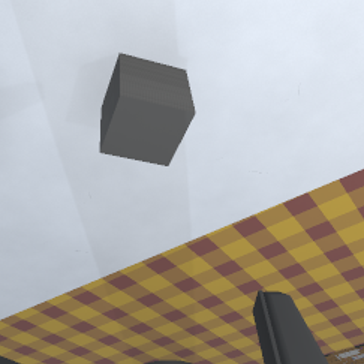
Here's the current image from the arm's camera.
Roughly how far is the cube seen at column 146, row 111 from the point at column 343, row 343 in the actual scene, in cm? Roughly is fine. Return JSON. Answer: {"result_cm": 45}
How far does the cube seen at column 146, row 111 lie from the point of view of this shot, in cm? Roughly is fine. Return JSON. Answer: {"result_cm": 21}
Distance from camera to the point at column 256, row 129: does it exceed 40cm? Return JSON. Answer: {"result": false}
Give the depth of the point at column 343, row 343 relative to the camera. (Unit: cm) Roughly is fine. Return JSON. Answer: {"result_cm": 55}
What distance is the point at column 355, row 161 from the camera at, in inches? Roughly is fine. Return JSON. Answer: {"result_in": 12}
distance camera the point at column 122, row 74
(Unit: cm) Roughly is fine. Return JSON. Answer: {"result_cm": 21}
